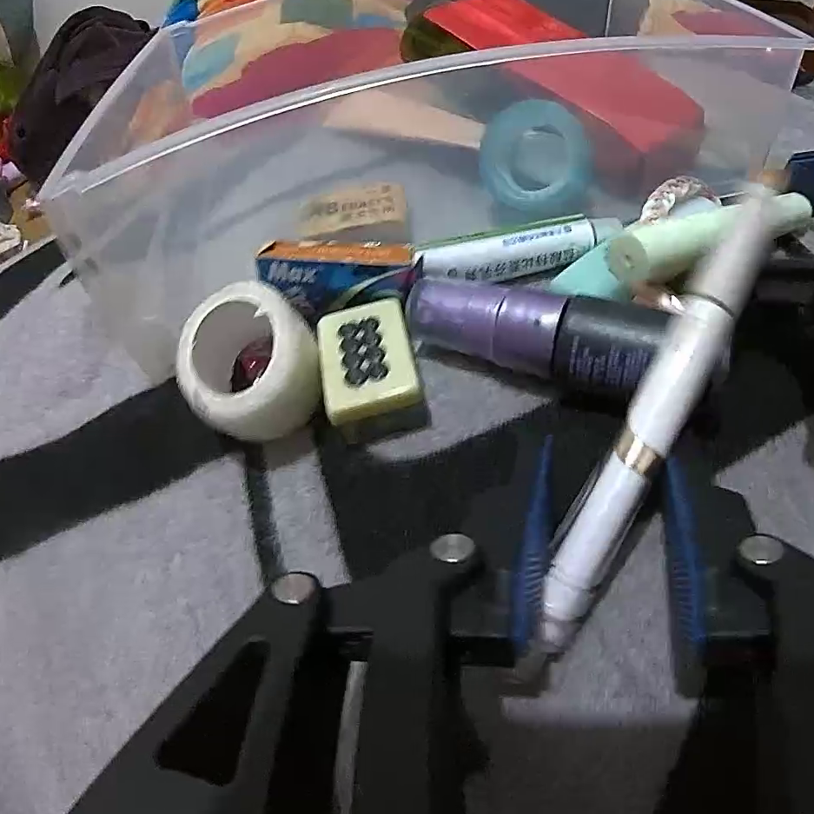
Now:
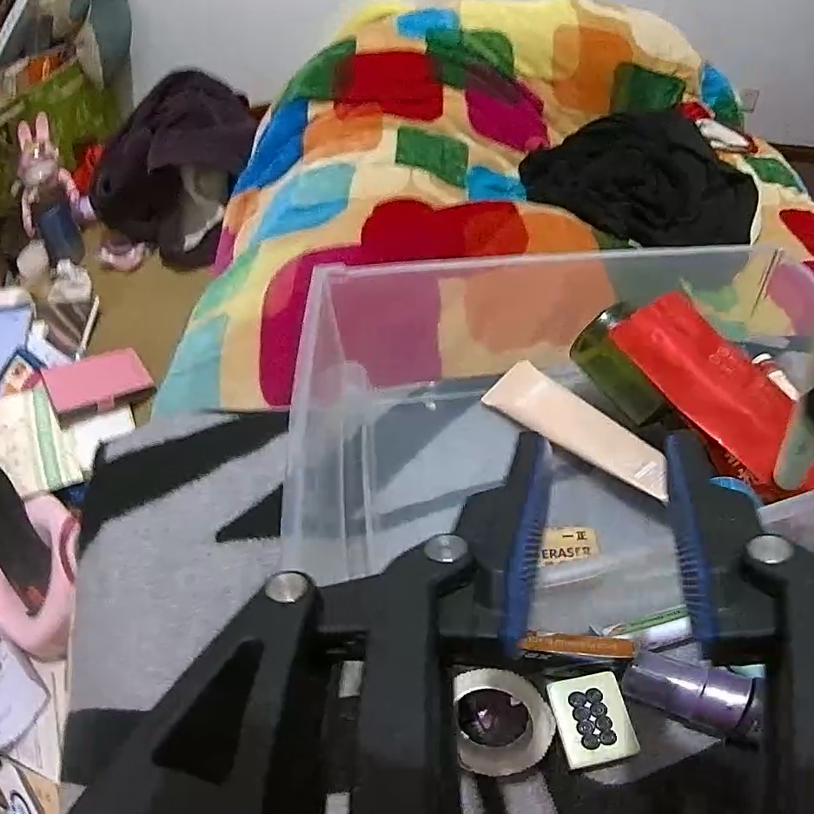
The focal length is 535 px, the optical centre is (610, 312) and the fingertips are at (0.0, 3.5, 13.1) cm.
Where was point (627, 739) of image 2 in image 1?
[403, 373]
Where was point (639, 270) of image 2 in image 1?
out of view
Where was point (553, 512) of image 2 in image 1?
[365, 180]
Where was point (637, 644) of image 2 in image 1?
[425, 262]
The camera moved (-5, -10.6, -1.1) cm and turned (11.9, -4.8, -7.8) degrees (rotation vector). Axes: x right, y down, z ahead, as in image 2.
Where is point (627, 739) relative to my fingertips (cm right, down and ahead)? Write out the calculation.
Match in image 1: (403, 373)
Lens distortion: too large to triangulate
Estimated depth ≈ 13.4 cm
Right of the camera ≈ 0.6 cm
Down from the camera ≈ 14.0 cm
From the fingertips = (right, down, depth) - fingertips = (0.6, 14.0, 13.4) - (0.0, 3.5, 13.1) = (0.6, 10.5, 0.3) cm
Would the fingertips close on that exact spot? no
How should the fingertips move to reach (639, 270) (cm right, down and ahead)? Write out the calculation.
Match in image 1: out of view, so can't triangulate
Estimated depth ≈ 27.6 cm
Right of the camera = (x - centre x) · depth / focal length = (639 - 610) · 27.6 / 535 = 1.5 cm
Down from the camera = (y - centre y) · depth / focal length = (270 - 312) · 27.6 / 535 = -2.2 cm
From the fingertips = (right, down, depth) - fingertips = (1.5, -2.2, 27.6) - (0.0, 3.5, 13.1) = (1.5, -5.7, 14.5) cm
Would the fingertips close on that exact spot? no
